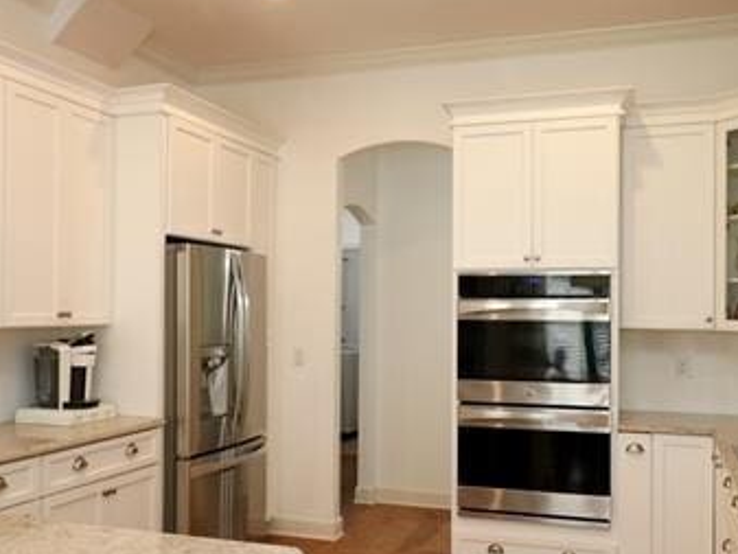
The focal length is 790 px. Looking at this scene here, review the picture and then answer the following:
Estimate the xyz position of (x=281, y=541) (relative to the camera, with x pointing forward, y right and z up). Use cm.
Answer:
(484, -54, -165)

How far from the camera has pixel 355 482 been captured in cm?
639

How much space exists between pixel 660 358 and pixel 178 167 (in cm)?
273

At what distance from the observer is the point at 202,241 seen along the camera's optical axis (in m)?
4.24

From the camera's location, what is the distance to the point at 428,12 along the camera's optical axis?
4.10 meters

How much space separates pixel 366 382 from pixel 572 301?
8.25 feet

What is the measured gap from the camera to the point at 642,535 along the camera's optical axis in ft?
12.2

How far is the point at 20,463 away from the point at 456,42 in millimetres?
3185

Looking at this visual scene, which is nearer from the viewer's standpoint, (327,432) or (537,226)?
(537,226)

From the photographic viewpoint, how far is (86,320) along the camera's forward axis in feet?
12.2

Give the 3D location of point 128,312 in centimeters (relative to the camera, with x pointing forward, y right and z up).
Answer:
(387, -118, -17)

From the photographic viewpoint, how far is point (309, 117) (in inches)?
198

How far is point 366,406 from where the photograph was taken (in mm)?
6039

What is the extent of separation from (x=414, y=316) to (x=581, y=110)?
2.45 metres

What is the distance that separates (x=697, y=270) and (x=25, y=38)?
3449 mm

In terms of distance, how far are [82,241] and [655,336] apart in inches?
118

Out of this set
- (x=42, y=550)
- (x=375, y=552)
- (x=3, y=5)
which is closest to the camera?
(x=42, y=550)

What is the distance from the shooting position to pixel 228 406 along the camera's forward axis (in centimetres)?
413

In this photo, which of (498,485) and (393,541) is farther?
(393,541)

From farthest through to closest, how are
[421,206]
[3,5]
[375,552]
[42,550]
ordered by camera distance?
[421,206]
[375,552]
[3,5]
[42,550]

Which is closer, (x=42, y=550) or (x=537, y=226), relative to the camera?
(x=42, y=550)

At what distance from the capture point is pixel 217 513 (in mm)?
4030

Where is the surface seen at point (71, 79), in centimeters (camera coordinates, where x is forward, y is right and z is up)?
(367, -137, 90)
